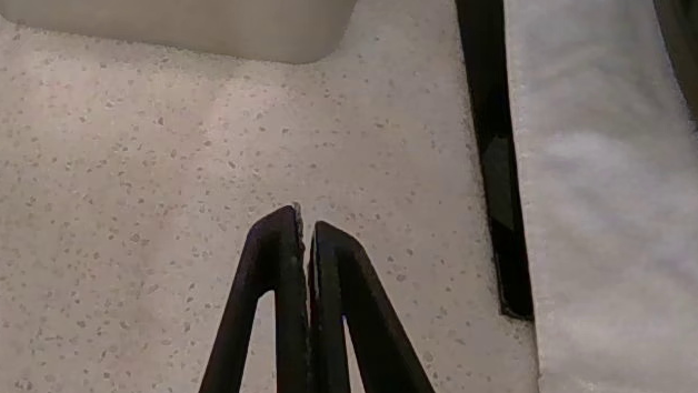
distance from camera to the point at (621, 116):
43 centimetres.
distance from camera to the point at (571, 29):
47 centimetres.
distance from camera to the point at (449, 149):
41 centimetres.
distance from camera to the point at (399, 188):
38 centimetres.
